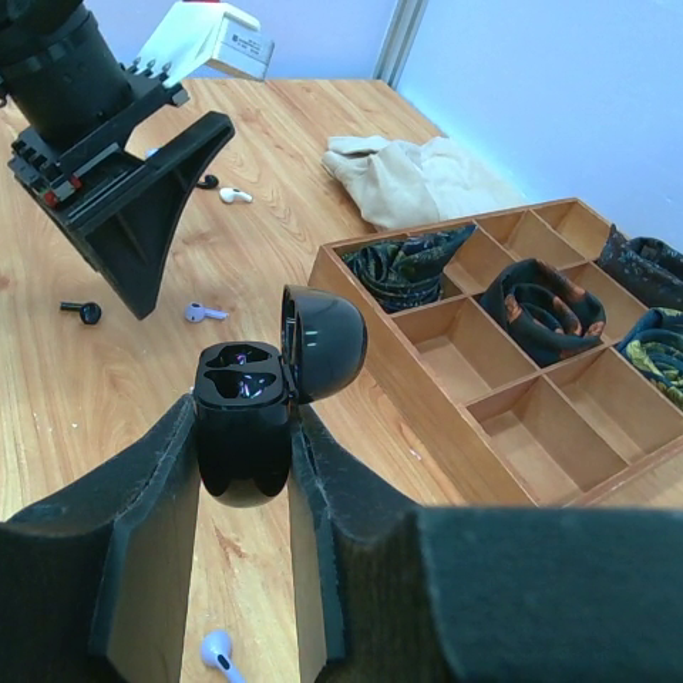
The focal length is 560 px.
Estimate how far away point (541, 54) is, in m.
0.65
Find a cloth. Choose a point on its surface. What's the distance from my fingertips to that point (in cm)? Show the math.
Where the fingertips would meet: pixel (244, 410), depth ≈ 14.9 cm
Cloth: pixel (555, 320), depth ≈ 44.6 cm
Forward = object depth - fingertip depth = 44.6 - 14.9 = 29.7 cm
Right of the fingertips ≈ 23.9 cm
Down from the fingertips ≈ -3.3 cm
Total distance = √(forward² + right² + down²) = √(29.7² + 23.9² + (-3.3)²) = 38.3 cm
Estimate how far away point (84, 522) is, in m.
0.07
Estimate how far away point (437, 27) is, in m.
0.78
